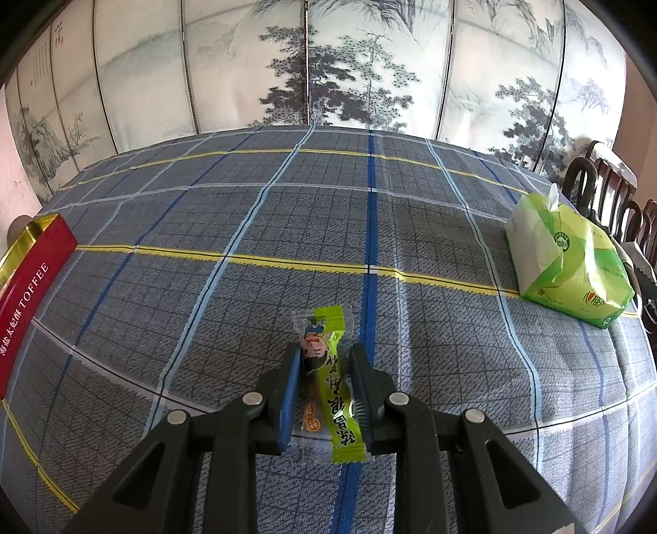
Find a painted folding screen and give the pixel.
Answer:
[328, 61]

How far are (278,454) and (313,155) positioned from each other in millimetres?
324

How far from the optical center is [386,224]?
0.666 feet

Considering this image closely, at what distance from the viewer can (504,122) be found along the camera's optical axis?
25.22 inches

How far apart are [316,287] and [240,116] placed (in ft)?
3.13

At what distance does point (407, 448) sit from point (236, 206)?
0.755 ft

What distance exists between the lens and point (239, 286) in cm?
15.9

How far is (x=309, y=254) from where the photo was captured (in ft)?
0.58

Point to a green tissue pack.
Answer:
(566, 263)

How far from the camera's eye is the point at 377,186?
24.7 centimetres

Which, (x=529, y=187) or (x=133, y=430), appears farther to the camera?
(x=529, y=187)

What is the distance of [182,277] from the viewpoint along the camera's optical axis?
164 mm

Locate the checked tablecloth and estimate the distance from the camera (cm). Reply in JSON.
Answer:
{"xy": [246, 287], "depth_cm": 15.9}

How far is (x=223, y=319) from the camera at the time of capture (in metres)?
0.14

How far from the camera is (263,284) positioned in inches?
6.31

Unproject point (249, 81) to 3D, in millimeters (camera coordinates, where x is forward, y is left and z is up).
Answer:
(663, 268, 728)

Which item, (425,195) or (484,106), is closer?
(425,195)

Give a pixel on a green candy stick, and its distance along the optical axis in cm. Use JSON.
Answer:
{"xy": [328, 382], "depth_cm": 10.7}

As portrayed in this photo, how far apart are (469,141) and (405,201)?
87.9 centimetres

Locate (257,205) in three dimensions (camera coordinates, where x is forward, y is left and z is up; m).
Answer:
(0.222, 0.062, 0.073)

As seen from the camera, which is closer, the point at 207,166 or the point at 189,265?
the point at 189,265
